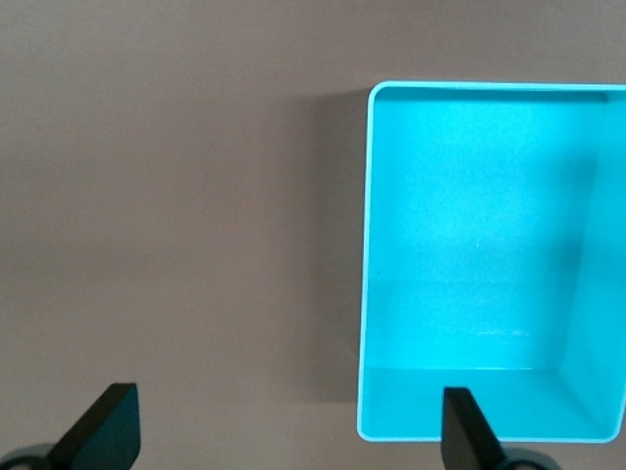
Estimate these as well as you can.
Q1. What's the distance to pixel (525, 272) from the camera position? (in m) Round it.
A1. 0.52 m

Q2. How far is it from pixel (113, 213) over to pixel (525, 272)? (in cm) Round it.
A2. 42 cm

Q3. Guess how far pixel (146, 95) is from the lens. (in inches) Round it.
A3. 19 in

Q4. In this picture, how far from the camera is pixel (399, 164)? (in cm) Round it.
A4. 49 cm

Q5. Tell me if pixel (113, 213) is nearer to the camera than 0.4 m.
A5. No

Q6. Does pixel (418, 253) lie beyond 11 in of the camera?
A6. Yes

